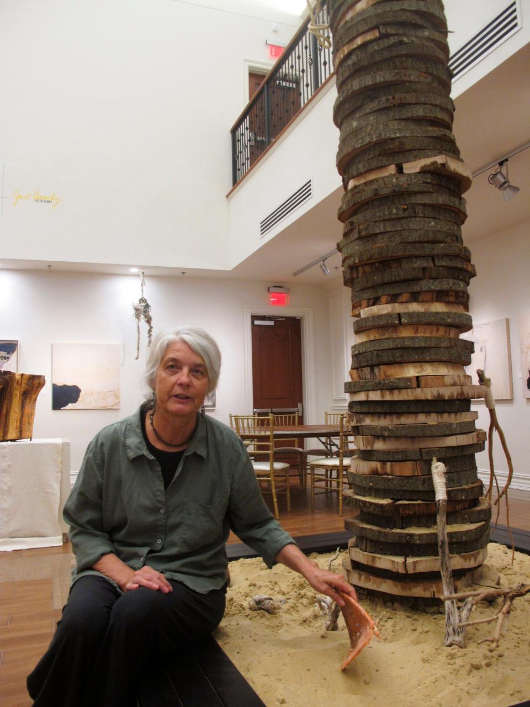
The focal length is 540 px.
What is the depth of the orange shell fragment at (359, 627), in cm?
138.7
